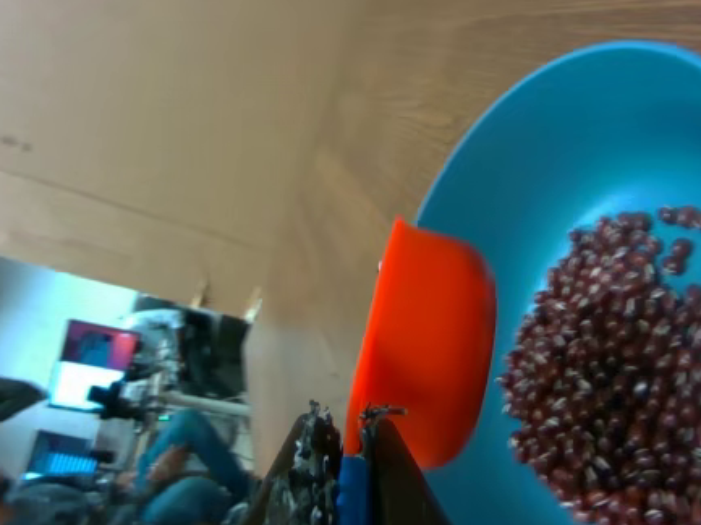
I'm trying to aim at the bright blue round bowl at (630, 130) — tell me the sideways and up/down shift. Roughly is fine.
Relative to where the gripper currently aims, the bright blue round bowl lies 4 in right and 1 in up.
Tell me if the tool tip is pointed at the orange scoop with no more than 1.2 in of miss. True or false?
True
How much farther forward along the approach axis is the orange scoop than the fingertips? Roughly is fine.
In the pointing direction, the distance still to close between the jaws and the orange scoop is 1 in.
